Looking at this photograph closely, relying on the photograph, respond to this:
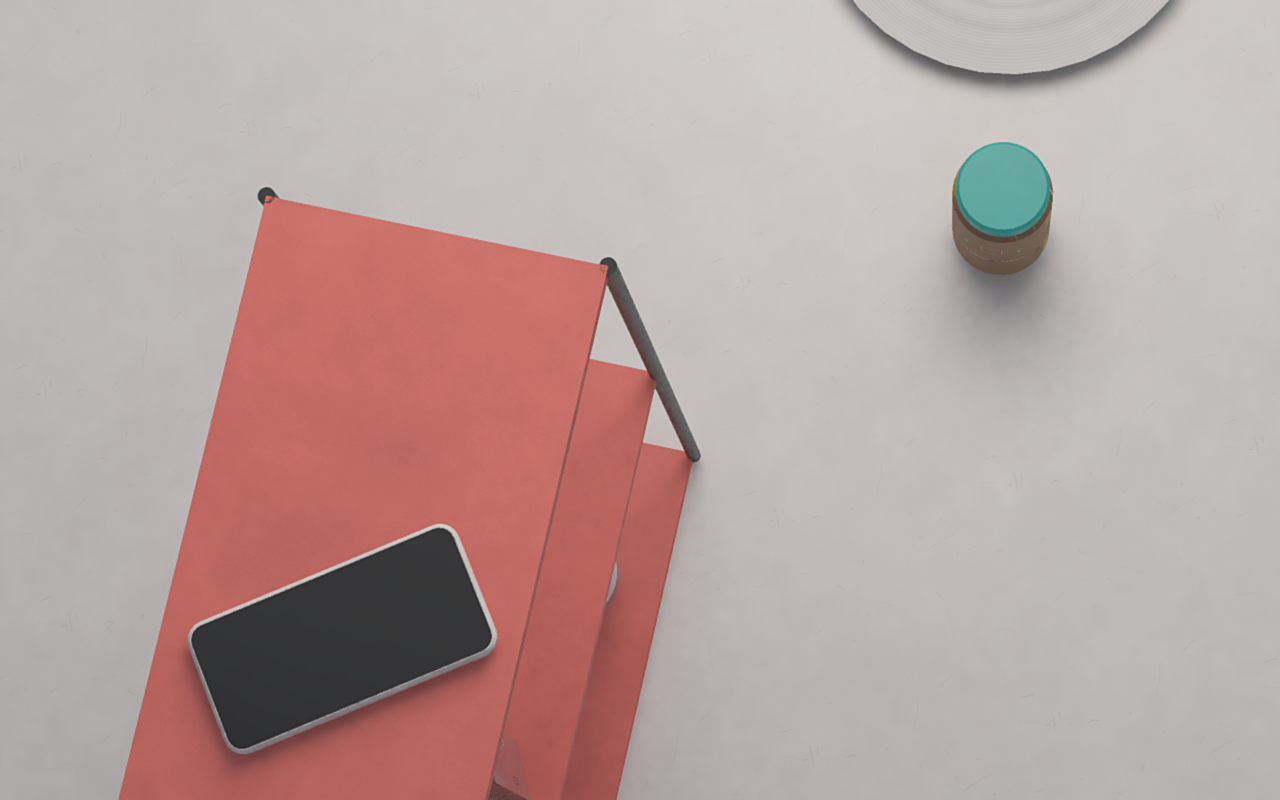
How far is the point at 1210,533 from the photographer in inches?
94.40

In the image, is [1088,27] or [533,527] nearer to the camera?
[533,527]

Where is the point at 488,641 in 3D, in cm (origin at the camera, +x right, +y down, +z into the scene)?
(-7.4, 11.8, 179.6)

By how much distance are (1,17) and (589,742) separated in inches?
25.37

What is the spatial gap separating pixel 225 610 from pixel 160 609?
64.1 centimetres

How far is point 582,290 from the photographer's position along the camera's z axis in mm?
1830

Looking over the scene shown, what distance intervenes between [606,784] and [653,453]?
219 millimetres

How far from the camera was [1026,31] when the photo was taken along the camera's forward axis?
2452 millimetres

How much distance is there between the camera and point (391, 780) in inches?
70.75

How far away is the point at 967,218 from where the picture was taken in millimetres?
2322

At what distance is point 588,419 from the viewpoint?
6.975 feet

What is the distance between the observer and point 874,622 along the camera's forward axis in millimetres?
2406

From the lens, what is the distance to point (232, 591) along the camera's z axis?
71.63 inches

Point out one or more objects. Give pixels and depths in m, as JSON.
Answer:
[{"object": "phone", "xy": [342, 639], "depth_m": 1.802}]

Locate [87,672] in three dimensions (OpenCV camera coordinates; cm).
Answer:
(-36.6, 18.1, 244.5)

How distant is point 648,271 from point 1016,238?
266mm

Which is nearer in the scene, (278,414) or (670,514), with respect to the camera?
(278,414)
